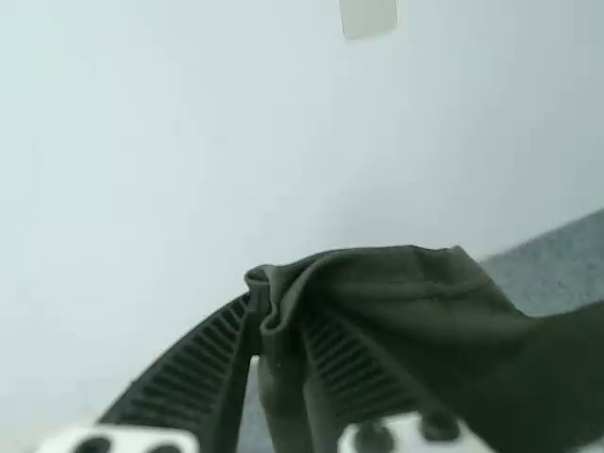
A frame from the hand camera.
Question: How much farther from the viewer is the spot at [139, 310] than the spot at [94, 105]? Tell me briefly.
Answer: By about 10.1 cm.

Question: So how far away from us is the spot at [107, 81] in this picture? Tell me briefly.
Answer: I'd say 42.7 cm.

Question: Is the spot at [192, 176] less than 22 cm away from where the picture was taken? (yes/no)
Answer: no

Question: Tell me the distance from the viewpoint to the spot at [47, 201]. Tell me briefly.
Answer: Approximately 46.5 cm.

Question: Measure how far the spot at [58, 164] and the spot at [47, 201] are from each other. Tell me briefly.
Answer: Close to 4.5 cm.

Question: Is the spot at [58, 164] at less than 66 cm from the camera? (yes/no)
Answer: yes

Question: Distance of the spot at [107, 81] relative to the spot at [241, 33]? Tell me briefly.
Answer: I get 14.3 cm.

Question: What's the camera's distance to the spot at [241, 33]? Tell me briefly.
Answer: Maybe 43.6 cm.

